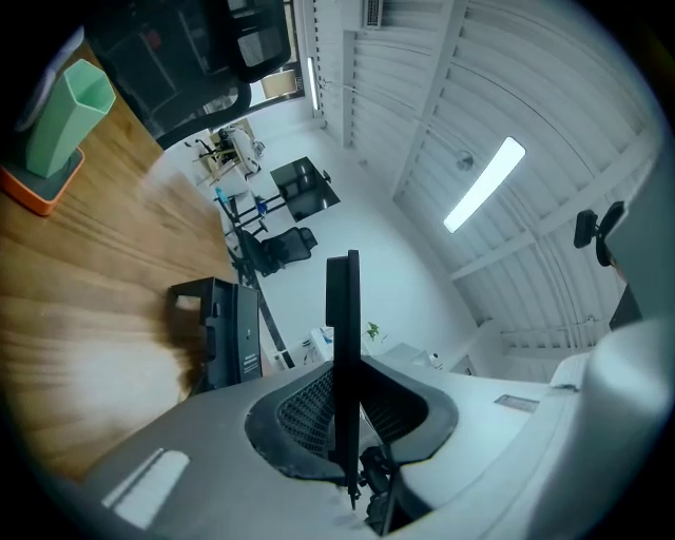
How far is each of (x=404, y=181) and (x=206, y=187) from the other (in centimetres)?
291.1

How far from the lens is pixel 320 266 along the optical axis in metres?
2.110

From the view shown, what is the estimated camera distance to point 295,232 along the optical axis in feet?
6.629

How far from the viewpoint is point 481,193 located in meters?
1.002

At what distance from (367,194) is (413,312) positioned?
6.514 feet

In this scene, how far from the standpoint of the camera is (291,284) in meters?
2.034

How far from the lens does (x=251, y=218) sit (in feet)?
6.894

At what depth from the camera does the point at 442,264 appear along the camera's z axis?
7.047 ft

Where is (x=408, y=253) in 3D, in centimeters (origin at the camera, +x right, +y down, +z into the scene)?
(98.8, -25.4, 218.3)

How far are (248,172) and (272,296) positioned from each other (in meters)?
2.551

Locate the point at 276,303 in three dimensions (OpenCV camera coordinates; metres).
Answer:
(-0.814, 0.413, 1.956)

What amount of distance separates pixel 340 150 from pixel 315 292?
3.002 meters

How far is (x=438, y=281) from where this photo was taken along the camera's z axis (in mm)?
2065

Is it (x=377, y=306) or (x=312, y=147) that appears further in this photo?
(x=312, y=147)

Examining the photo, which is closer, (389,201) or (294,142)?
(389,201)

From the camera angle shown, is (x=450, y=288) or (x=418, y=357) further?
(x=450, y=288)

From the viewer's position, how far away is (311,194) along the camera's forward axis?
2053 mm
